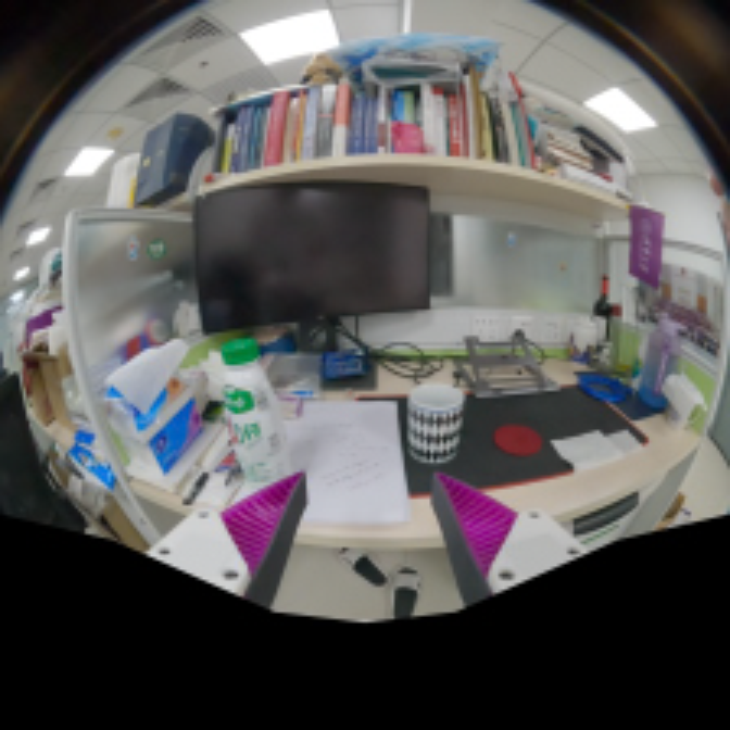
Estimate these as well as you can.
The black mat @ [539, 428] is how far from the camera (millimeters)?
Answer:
around 441 millimetres
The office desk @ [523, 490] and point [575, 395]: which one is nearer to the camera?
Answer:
the office desk @ [523, 490]
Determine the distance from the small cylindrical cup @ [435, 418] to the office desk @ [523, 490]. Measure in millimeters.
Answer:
around 162 millimetres
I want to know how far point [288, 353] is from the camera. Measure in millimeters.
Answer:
around 728 millimetres
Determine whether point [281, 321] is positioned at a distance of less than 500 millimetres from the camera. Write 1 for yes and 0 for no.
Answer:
0
